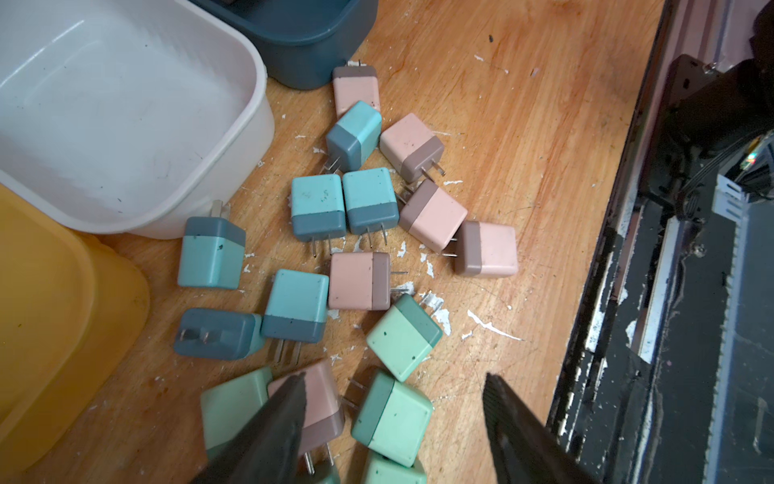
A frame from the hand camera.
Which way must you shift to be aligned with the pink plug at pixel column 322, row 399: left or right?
Left.
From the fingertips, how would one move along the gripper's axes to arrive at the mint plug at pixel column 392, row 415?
Right 0 mm, down 96 mm, forward 49 mm.
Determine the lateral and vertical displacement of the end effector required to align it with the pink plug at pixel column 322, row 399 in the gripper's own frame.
Left 46 mm, down 86 mm.
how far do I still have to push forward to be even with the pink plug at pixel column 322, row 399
53 mm.
